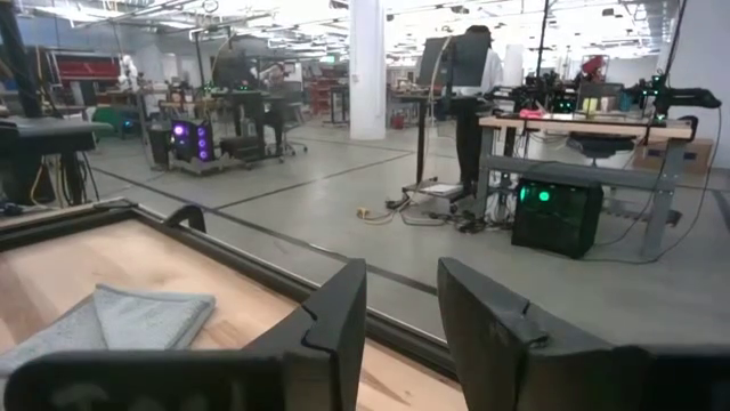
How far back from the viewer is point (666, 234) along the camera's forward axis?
8.866 feet

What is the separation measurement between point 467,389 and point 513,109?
318.7 cm

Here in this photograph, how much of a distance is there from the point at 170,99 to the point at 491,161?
4.20 meters

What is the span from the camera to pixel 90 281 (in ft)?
1.61

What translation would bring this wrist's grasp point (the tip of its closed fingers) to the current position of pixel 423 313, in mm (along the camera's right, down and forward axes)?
(273, 509, 1730)

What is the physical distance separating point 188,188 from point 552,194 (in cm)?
342.8

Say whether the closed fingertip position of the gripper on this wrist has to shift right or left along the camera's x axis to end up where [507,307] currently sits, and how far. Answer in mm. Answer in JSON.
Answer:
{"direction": "right", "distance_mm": 17}

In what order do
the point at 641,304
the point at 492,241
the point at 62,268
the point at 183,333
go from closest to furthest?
the point at 183,333, the point at 62,268, the point at 641,304, the point at 492,241

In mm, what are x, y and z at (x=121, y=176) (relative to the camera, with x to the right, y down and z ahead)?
(-2907, -363, 4360)

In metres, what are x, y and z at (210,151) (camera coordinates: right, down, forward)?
(-1.868, -0.666, 4.421)

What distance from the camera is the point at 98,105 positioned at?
17.218ft

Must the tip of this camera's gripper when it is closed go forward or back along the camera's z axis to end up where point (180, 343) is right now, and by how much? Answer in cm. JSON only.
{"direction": "forward", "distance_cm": 24.5}

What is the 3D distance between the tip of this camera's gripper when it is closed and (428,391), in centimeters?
25.2

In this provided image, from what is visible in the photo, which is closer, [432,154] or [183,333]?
[183,333]

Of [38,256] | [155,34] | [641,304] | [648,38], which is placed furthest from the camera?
[155,34]

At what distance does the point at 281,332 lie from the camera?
64mm

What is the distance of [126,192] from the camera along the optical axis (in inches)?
149.30

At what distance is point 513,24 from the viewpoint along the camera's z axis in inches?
173.52

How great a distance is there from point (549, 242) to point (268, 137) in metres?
3.98

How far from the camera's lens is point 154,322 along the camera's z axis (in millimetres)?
372

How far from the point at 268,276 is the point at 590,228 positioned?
8.033 ft

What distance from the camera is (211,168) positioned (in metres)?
4.54

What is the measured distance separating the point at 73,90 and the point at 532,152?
579.7 cm

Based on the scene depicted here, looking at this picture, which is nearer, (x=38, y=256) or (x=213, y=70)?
(x=38, y=256)

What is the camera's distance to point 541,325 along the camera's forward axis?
6.5 cm

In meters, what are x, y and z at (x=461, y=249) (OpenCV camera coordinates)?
(0.645, 0.288, 2.524)
